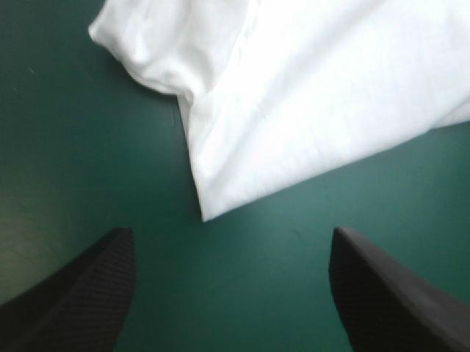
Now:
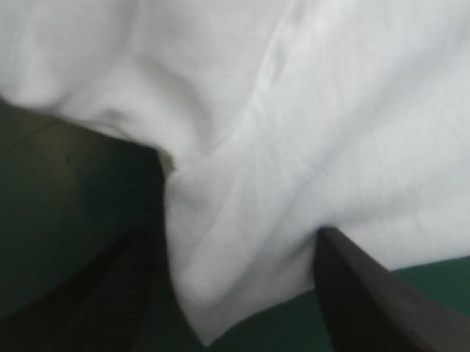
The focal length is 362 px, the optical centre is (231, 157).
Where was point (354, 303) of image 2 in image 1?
on the gripper
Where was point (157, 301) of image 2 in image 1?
[171, 200]
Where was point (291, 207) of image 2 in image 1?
[250, 130]
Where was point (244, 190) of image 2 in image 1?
[224, 117]
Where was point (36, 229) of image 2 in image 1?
[101, 148]
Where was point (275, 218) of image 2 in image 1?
[242, 136]
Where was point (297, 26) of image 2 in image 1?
[246, 34]
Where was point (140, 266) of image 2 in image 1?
on the gripper
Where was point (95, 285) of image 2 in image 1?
on the gripper
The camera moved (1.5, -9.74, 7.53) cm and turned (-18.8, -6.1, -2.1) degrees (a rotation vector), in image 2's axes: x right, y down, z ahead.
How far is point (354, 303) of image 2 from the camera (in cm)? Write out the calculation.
In image 1: it moves with the camera, so can't triangulate
Depth ≈ 8.8 cm
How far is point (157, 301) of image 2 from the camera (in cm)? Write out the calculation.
In image 1: (171, 200)
Lens distortion: small
Without the rotation = (171, 200) rotated by (18.8, 6.1, 2.1) degrees = (210, 78)
Parallax in y = 78 - 301 = -223 px
Pixels from centre = 78 - 157 = -79 px
Depth = (focal length · move down - pixels from centre · move ahead) / parallax = (362 · (-9.74) - (-79) · 7.53) / (-223) = (-3525.88 - (-594.87)) / (-223) = -2931.01 / (-223) = 13.1 cm
